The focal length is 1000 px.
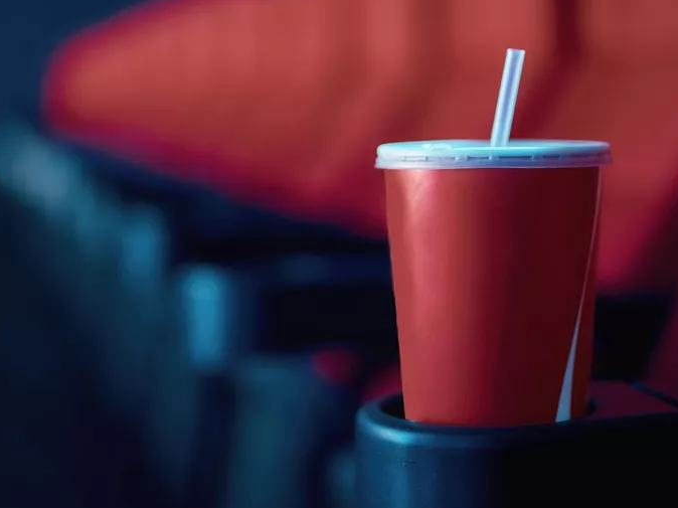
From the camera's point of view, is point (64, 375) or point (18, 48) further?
point (18, 48)

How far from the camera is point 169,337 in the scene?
1.04 meters

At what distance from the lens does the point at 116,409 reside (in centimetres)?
161

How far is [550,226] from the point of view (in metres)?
0.45

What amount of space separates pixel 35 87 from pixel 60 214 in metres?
2.31

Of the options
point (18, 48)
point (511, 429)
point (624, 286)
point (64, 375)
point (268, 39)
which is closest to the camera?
point (511, 429)

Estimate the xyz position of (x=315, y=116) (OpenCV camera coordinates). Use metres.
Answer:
(-0.04, -0.24, 1.73)

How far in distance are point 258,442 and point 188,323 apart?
13 centimetres

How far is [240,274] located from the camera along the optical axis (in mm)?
799

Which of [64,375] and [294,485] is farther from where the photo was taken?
[64,375]

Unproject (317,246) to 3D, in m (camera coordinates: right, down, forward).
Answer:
(-0.02, -0.01, 1.04)

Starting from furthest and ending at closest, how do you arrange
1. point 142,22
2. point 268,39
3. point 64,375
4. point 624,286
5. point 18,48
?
point 18,48
point 142,22
point 268,39
point 64,375
point 624,286

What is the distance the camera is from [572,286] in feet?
1.52

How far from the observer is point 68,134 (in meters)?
4.11

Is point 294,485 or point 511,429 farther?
point 294,485

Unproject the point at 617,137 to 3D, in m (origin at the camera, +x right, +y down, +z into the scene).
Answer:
(0.23, -0.10, 0.83)

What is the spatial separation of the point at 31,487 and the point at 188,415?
0.38m

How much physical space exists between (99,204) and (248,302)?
104cm

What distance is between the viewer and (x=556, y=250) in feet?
1.50

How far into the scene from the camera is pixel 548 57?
104cm

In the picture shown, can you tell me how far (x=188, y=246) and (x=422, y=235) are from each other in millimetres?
613

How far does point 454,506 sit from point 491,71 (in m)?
0.82

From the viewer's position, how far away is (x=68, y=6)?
482 centimetres
